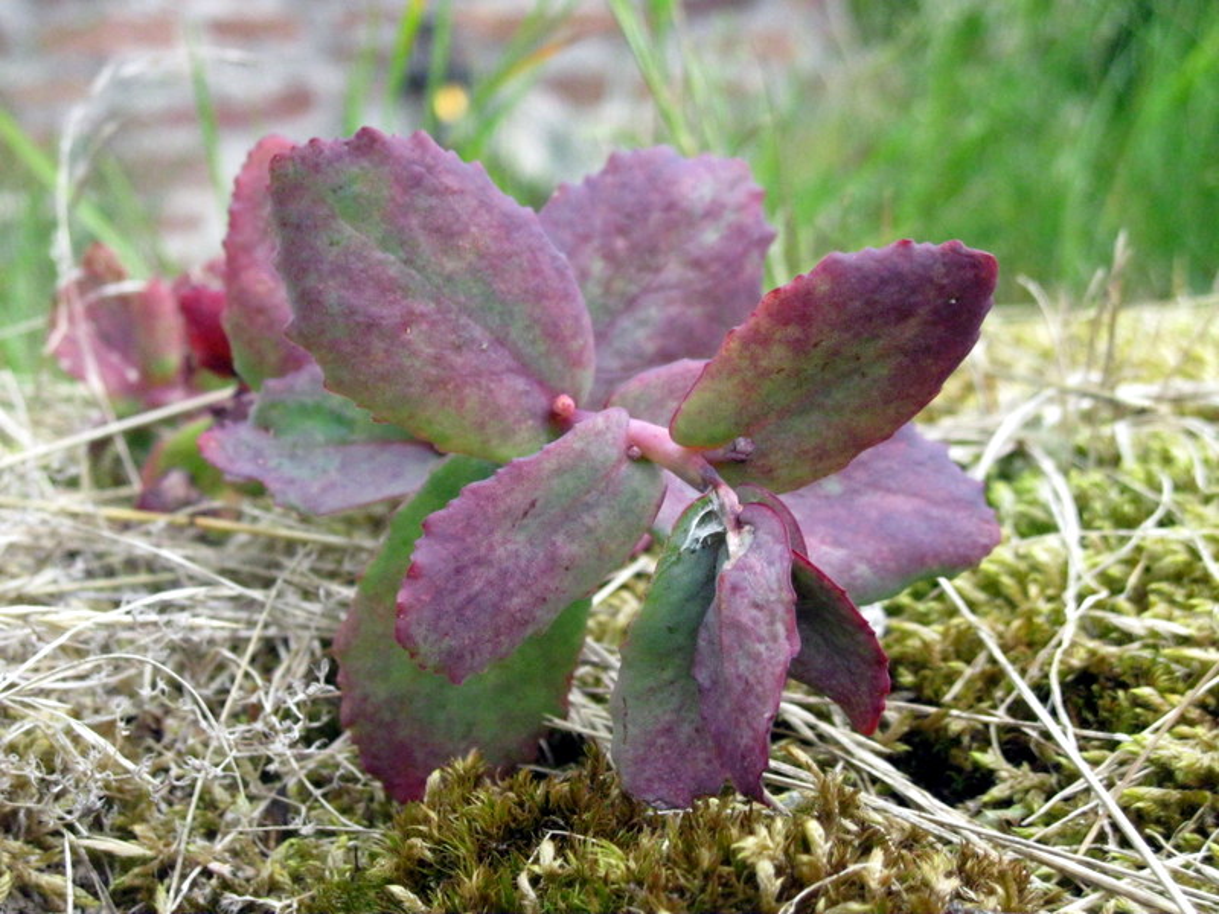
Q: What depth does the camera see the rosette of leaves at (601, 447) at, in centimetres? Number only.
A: 19.9
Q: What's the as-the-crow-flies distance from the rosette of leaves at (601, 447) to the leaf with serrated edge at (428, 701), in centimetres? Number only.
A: 4.1
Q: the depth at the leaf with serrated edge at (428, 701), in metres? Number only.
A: 0.210
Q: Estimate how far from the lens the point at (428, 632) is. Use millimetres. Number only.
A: 188
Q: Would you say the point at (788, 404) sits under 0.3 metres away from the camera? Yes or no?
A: Yes.
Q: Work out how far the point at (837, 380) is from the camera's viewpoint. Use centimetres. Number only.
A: 19.2
